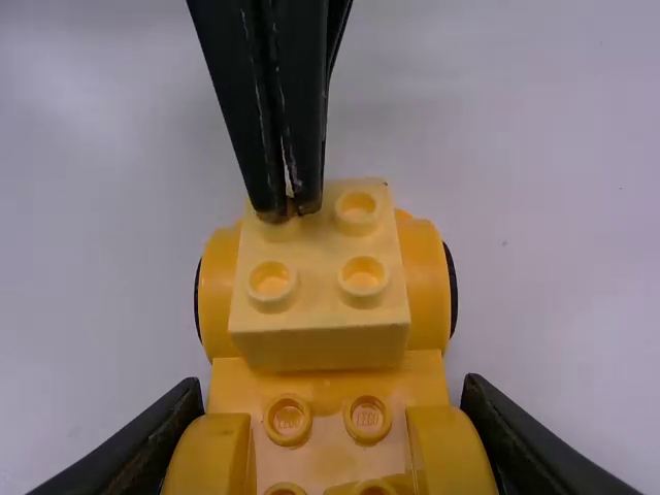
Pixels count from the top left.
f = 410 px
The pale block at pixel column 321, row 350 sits 24 mm from the gripper's fingertips.
